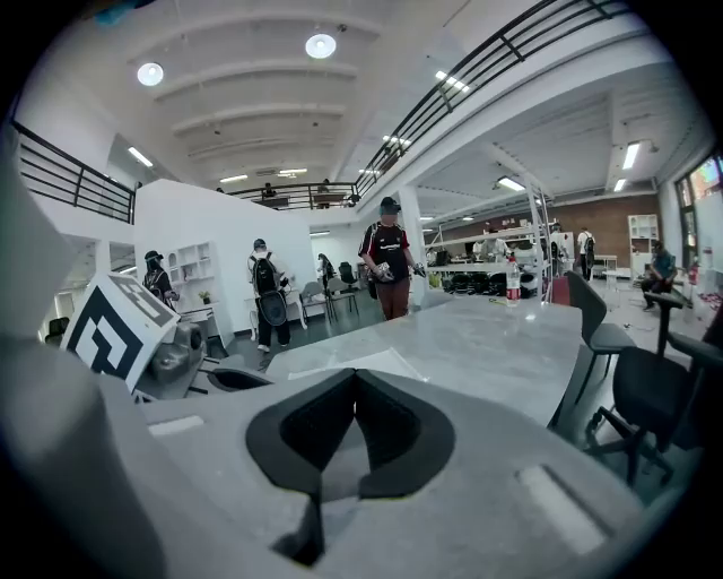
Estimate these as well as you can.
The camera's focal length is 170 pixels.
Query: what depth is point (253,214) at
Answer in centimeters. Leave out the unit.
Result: 282.3
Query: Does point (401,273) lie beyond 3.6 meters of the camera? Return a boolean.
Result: false
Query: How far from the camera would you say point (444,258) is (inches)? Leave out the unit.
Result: 116.0
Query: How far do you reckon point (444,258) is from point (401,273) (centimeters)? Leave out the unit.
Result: 183.7
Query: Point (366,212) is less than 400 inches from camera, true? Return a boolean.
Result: true
